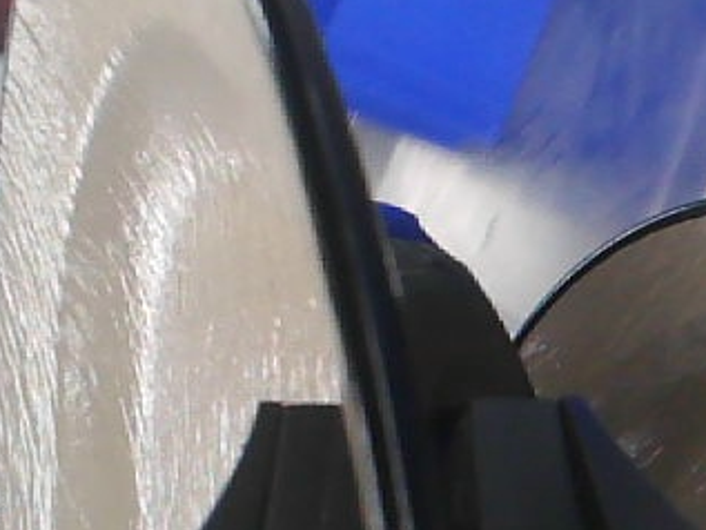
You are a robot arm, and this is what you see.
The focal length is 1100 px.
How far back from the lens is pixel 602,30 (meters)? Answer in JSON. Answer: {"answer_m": 0.541}
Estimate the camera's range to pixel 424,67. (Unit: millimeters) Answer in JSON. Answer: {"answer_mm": 594}
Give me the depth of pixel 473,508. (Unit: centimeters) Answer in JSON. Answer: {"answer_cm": 9.1}
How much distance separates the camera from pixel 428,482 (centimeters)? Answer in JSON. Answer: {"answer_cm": 9.0}
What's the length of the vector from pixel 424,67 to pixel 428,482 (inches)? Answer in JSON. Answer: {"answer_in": 20.5}
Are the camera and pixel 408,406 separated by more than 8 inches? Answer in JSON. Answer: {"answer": false}
